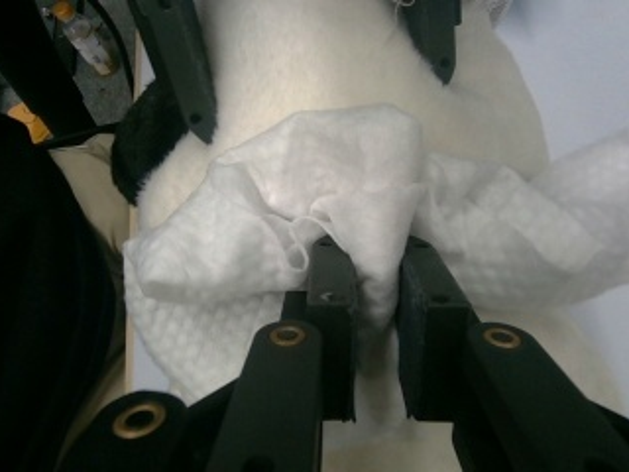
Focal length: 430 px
For this image, determine the depth of the crumpled white wipe seen at (350,185). I need it in centimeters. Roughly is fine.
Answer:
9 cm
What's the straight distance from the spot at pixel (240,262) over to the crumpled white wipe seen at (350,185)? I need it in centimeters. Roughly is fine.
Answer:
3 cm
What's the distance from my viewpoint to the spot at pixel (240,262)? I need it in centimeters. Roughly is fine.
Answer:
9 cm
So how far away from us is the spot at pixel (116,425) in this picture? I need it in centimeters. Roughly is fine.
Answer:
5 cm
Looking at this photo, what's the depth of the spot at pixel (26,347)? I need it in centimeters. Roughly is fine.
Answer:
29 cm
How far would I have to move to get from the spot at pixel (26,347) to the spot at pixel (227,130) in a straight line? I need it in centimeters. Roughly is fine.
Answer:
26 cm
